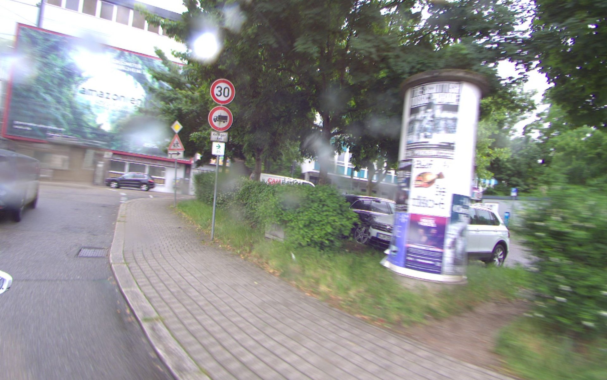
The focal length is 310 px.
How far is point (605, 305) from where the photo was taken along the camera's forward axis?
3.05m

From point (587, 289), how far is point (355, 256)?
11.8ft

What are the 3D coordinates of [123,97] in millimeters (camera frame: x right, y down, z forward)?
(-18038, -9643, 30965)

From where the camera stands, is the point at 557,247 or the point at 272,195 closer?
the point at 557,247

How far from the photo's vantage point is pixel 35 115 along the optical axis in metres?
28.5

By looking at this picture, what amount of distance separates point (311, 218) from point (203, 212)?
5795mm

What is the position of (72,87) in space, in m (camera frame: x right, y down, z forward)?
(-21.90, -10.07, 29.42)

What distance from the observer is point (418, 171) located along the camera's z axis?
4935mm

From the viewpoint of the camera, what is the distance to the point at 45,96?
28720 millimetres

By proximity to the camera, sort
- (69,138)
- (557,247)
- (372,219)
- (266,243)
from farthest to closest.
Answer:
(69,138) > (372,219) > (266,243) > (557,247)

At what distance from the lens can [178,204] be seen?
15245 mm

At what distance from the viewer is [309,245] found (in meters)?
6.40

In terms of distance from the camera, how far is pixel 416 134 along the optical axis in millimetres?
5031

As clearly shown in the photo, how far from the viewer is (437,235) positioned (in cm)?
476

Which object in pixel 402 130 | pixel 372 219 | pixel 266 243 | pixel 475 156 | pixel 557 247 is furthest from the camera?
pixel 372 219

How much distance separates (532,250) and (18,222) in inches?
393

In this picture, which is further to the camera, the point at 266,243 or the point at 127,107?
the point at 127,107

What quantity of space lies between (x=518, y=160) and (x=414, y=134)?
1377 inches

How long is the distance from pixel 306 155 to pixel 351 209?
5.23m

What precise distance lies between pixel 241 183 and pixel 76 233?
16.2 ft

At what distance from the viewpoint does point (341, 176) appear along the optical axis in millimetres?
39830

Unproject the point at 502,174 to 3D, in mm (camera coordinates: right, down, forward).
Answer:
(23709, -2834, 37401)

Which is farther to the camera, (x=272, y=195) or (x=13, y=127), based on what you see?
(x=13, y=127)
